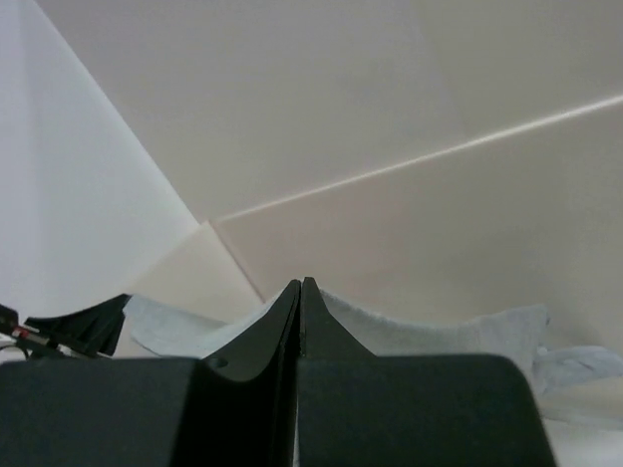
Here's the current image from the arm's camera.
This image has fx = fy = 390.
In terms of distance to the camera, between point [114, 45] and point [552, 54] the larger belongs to point [114, 45].
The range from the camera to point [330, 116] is sixty-two centimetres.
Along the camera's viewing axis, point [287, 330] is ten centimetres out.
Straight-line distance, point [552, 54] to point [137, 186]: eighty-five centimetres.
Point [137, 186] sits ninety-three centimetres from the camera.
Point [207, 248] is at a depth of ninety-eight centimetres.
